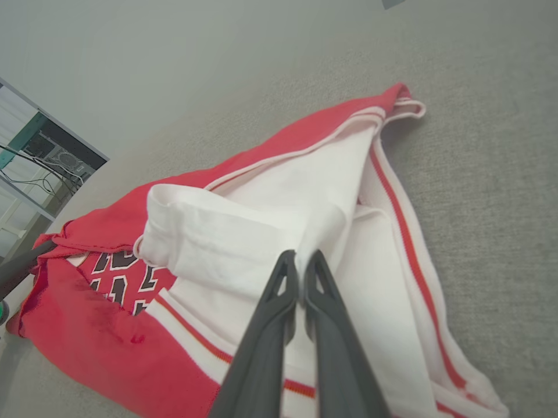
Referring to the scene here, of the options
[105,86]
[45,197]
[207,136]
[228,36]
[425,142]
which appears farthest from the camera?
[45,197]

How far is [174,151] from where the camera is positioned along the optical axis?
0.357 meters

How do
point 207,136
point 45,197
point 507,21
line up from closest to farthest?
point 507,21 < point 207,136 < point 45,197

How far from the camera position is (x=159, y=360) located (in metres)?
0.138

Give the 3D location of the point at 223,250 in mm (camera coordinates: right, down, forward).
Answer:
(-25, 19, 132)

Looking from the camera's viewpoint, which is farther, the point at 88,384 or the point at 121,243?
the point at 121,243

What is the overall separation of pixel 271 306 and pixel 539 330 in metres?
0.079

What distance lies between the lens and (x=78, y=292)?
0.232 m

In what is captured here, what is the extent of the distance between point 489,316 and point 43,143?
180.0 cm

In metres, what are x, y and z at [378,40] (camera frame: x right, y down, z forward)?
(0.080, -0.136, 0.237)

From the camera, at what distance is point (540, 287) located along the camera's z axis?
0.081 m

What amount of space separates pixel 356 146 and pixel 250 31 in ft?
1.970

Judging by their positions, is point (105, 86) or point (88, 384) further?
point (105, 86)

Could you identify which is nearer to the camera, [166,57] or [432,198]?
[432,198]

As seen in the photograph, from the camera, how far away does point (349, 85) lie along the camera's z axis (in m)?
0.212

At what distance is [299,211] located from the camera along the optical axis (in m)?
0.124

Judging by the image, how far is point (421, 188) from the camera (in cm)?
12.4

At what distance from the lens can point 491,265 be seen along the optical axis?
92 millimetres

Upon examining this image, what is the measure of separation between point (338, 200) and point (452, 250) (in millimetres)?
47

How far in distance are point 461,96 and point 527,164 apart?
5.7cm

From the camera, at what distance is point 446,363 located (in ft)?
0.264

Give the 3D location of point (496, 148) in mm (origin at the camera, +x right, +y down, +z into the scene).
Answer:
(91, -25, 115)

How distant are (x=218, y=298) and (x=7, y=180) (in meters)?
2.001
